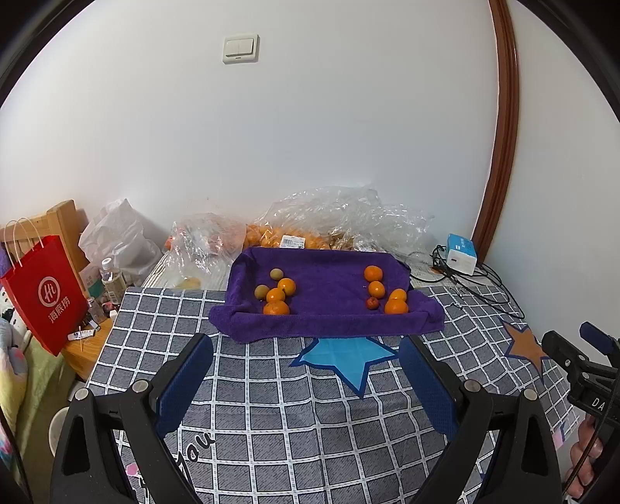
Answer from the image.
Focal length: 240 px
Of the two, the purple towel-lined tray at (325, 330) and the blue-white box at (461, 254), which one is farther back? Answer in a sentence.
Between the purple towel-lined tray at (325, 330) and the blue-white box at (461, 254), the object deeper in the scene is the blue-white box.
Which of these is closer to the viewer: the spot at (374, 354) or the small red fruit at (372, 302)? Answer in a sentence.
Weighing the spot at (374, 354) against the small red fruit at (372, 302) for camera distance, the nearer is the spot at (374, 354).
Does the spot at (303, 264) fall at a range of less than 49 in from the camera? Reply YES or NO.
YES.
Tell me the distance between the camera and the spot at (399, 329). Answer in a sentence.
In camera coordinates, the spot at (399, 329) has a depth of 14.6 in.
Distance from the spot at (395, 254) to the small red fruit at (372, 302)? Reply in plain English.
Straight-line distance, the small red fruit at (372, 302) to the spot at (395, 254): 8.8 in.
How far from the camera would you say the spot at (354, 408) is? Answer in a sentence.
From the viewpoint of this photo, the spot at (354, 408) is 10.2 in away.
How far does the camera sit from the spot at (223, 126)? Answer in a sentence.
Relative to the camera, the spot at (223, 126) sits at a depth of 19.6 in.
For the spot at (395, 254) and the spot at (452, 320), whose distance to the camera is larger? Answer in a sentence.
For the spot at (395, 254) versus the spot at (452, 320), the deeper object is the spot at (395, 254).
